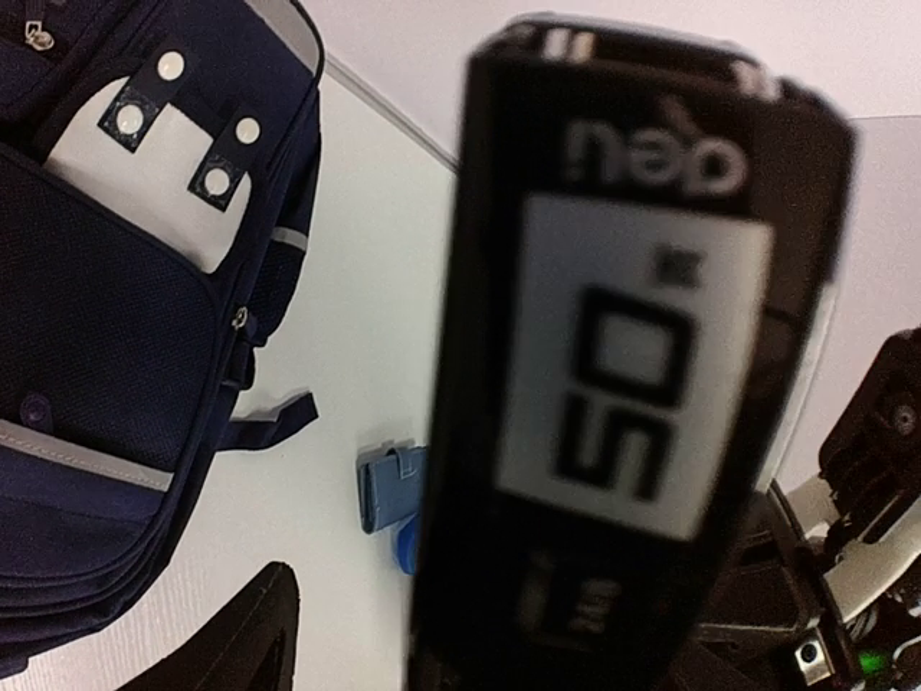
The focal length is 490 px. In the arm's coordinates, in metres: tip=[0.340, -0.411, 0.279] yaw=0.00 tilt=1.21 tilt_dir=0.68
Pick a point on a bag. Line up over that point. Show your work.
Bag: pixel (100, 360)
Where the gripper would land: (102, 492)
Offset right in the image ~ -0.003 m
Offset up in the image ~ 0.056 m
Image right, in the arm's axes = (cos(yaw), sin(yaw)) = (cos(0.00), sin(0.00)) = (1.000, 0.000)
Image up, in the arm's axes = (-sin(yaw), cos(yaw)) = (0.000, 1.000)
Move = offset right * image right + offset up * image up = -0.003 * (1.000, 0.000) + 0.056 * (0.000, 1.000) = (-0.003, 0.056) m
New position = tip + move = (0.340, -0.411) + (-0.003, 0.056) = (0.337, -0.355) m
Length of the move = sqrt((-0.003)**2 + 0.056**2) = 0.056 m
Lined up before the move (within 0.02 m)? 0.056 >= 0.02, so no
